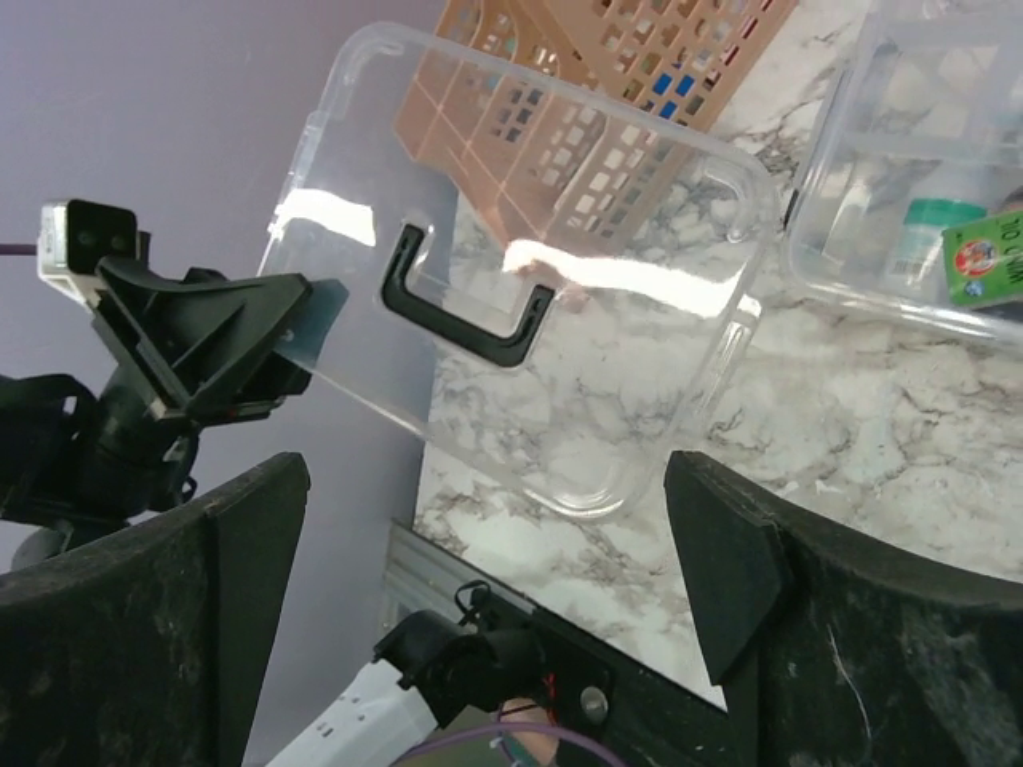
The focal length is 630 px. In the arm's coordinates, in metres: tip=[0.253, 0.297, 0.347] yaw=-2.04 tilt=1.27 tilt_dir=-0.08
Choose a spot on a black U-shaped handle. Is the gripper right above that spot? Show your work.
Black U-shaped handle: at (454, 328)
Going straight down, the gripper lands at: (947, 489)
Gap right in the image ≈ -0.104 m
Gap up in the image ≈ 0.071 m
Image right, in the arm's axes = (cos(yaw), sin(yaw)) = (cos(-2.04), sin(-2.04)) = (-0.452, -0.892)
Image up, in the arm's axes = (-sin(yaw), cos(yaw)) = (0.892, -0.452)
Move = gap right × image right + gap up × image up = -0.104 × (-0.452, -0.892) + 0.071 × (0.892, -0.452) = (0.110, 0.061) m
Target = tip + move = (0.253, 0.297) + (0.110, 0.061) = (0.363, 0.358) m
Distance to move = √(0.110² + 0.061²) = 0.126 m
Lined up (within 0.02 m)? 0.126 ≥ 0.02, so no
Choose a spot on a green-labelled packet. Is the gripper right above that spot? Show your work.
Green-labelled packet: at (979, 256)
Going straight down, the gripper lands at: (947, 489)
Gap right in the image ≈ 0.060 m
Gap up in the image ≈ 0.088 m
Image right, in the arm's axes = (cos(yaw), sin(yaw)) = (cos(-2.04), sin(-2.04)) = (-0.452, -0.892)
Image up, in the arm's axes = (-sin(yaw), cos(yaw)) = (0.892, -0.452)
Move = gap right × image right + gap up × image up = 0.060 × (-0.452, -0.892) + 0.088 × (0.892, -0.452) = (0.051, -0.093) m
Target = tip + move = (0.253, 0.297) + (0.051, -0.093) = (0.304, 0.204) m
Distance to move = √(0.051² + (-0.093)²) = 0.106 m
Lined up (within 0.02 m)? 0.106 ≥ 0.02, so no
